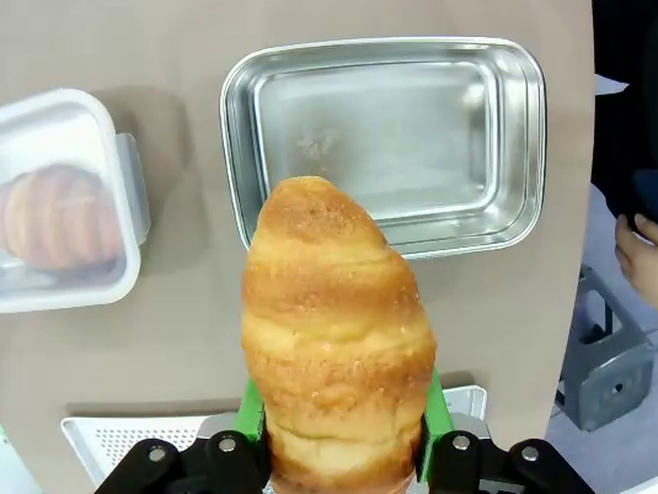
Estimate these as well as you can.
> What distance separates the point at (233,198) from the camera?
0.25 m
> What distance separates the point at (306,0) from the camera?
0.26 m
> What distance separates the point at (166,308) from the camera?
0.33 m
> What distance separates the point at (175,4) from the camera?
0.25 m
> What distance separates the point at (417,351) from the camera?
0.11 m
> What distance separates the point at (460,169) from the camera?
0.30 m
